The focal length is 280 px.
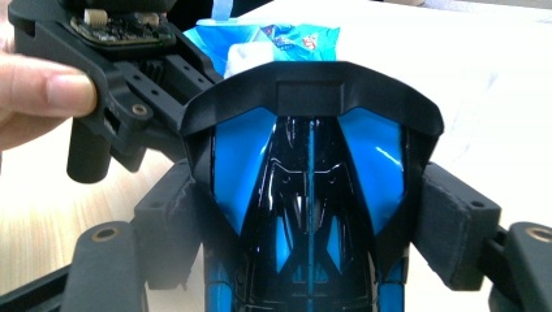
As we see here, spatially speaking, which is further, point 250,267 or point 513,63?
point 513,63

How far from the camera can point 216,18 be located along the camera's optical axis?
317 millimetres

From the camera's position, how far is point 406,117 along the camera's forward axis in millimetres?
70

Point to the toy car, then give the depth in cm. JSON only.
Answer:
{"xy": [310, 195], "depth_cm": 7.5}

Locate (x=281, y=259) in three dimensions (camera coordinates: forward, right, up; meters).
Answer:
(0.075, 0.002, -0.028)

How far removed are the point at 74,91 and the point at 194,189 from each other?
6.4 centimetres

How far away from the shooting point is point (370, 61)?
1.129ft

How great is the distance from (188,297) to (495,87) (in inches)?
12.62

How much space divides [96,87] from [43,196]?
276 mm

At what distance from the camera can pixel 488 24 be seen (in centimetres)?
34.7

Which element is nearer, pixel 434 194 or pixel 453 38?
pixel 434 194

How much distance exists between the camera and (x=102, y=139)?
0.525 feet

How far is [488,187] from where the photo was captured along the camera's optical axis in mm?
197

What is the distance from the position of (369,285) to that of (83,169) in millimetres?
174

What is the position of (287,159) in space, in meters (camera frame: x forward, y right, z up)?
(0.074, 0.003, -0.001)

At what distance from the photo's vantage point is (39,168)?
341mm

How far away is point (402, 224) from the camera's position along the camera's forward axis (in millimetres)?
74
